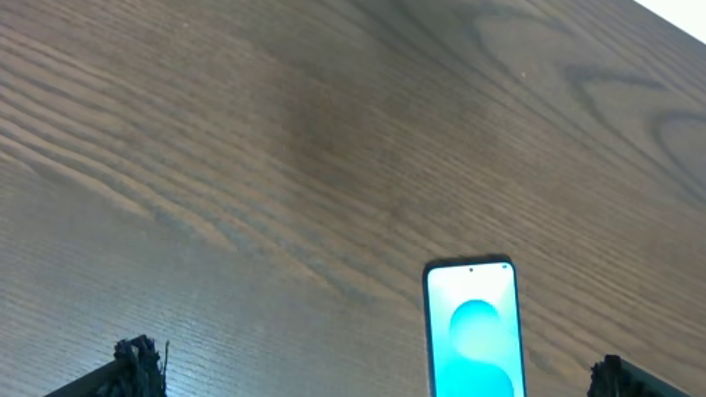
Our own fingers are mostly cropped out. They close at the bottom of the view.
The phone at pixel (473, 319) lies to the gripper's right.
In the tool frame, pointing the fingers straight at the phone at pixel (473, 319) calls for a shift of 0.08 m right and 0.15 m down.
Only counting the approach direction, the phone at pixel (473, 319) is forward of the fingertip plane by 0.21 m.
